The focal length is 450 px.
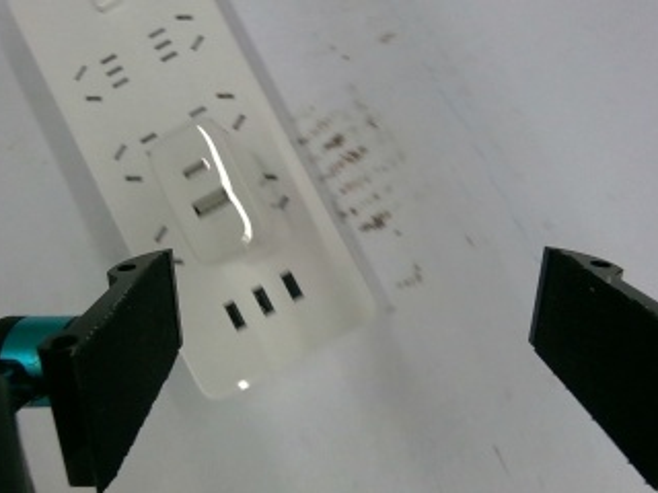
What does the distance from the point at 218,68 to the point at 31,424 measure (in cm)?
19.9

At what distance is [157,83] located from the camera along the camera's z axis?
0.652 feet

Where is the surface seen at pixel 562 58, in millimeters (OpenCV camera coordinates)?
(118, -96, 231)

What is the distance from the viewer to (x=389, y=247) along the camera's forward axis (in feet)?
0.735

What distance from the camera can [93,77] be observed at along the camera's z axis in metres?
0.198

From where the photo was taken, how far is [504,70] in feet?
0.755

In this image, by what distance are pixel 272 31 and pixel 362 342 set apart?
0.165 m

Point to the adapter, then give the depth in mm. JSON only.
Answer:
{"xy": [208, 194], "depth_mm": 195}

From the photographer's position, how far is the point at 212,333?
193 millimetres

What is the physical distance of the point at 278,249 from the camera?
0.195 metres

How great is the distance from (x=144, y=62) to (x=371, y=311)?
15.1cm

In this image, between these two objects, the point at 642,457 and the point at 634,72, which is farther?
the point at 634,72

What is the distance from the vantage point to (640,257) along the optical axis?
22.5cm

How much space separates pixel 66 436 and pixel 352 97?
0.201 m

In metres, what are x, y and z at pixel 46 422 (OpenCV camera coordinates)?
(-0.143, 0.089, 0.218)

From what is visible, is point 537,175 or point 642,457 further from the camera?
point 537,175

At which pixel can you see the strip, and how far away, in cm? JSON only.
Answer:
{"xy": [138, 83], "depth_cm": 19.8}

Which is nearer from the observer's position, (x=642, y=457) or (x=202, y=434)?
(x=642, y=457)

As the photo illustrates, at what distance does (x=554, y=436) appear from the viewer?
8.63 inches
